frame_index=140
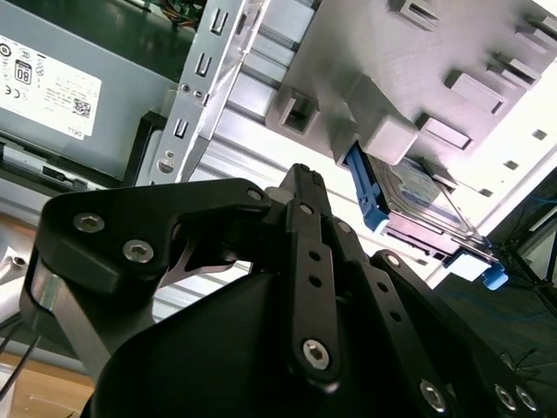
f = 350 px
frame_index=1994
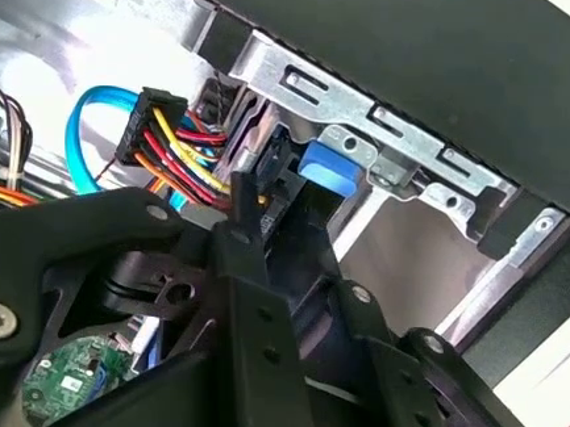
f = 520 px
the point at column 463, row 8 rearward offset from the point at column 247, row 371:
4.5 cm
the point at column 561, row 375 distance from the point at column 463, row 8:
37.2 cm
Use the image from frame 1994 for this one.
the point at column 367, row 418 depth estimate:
8.8 cm
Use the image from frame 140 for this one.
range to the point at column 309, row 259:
9.2 cm
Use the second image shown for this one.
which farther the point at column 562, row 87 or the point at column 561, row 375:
the point at column 561, row 375
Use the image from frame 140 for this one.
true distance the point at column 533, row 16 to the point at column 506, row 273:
22.8 cm
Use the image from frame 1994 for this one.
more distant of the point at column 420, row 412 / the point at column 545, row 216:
the point at column 545, row 216
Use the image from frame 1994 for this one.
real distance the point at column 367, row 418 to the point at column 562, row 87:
9.2 cm
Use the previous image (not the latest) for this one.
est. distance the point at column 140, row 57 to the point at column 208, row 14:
6.3 cm
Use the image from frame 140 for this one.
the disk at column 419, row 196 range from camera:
28.2 cm
